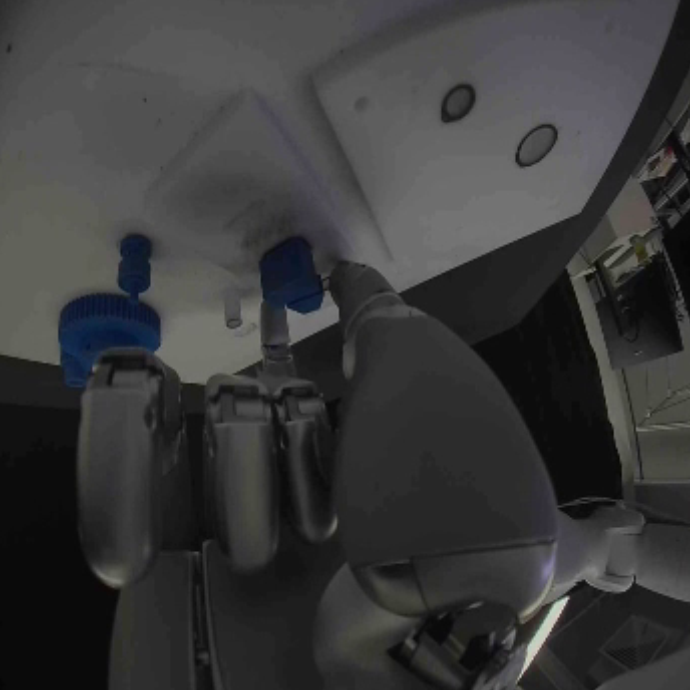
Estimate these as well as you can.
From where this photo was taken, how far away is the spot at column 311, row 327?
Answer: The camera is 0.227 metres from the spot at column 311, row 327.
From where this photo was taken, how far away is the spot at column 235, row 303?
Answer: The camera is 0.145 metres from the spot at column 235, row 303.
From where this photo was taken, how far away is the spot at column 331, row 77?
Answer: The camera is 0.061 metres from the spot at column 331, row 77.
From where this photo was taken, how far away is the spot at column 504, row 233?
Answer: The camera is 0.167 metres from the spot at column 504, row 233.
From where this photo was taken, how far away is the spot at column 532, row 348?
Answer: The camera is 1.182 metres from the spot at column 532, row 348.
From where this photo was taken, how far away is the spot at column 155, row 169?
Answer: The camera is 0.068 metres from the spot at column 155, row 169.
